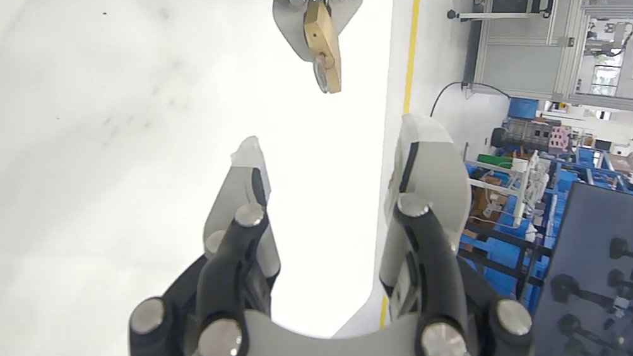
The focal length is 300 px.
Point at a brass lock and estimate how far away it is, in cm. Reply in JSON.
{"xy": [320, 31], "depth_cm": 16.6}
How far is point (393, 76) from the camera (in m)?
2.012
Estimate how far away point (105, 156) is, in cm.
23.5
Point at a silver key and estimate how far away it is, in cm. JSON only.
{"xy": [324, 77], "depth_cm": 19.0}
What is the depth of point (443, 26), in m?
2.481
